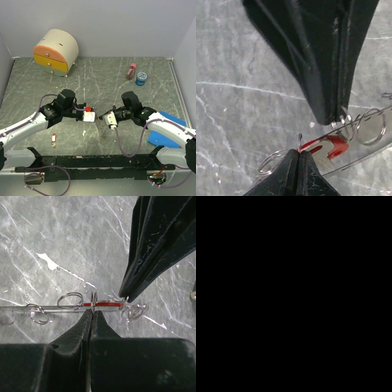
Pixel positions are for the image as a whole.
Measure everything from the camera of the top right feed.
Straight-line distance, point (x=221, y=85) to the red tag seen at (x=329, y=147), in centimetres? approx 26.5 cm
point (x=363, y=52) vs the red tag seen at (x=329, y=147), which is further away Point (x=363, y=52) lies farther out.
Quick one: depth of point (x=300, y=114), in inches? I'd estimate 12.9 in.
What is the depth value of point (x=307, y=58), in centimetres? Looks like 13.2 cm.
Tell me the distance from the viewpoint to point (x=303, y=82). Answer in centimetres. 15.7 cm.
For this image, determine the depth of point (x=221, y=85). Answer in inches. That's 15.7 in.
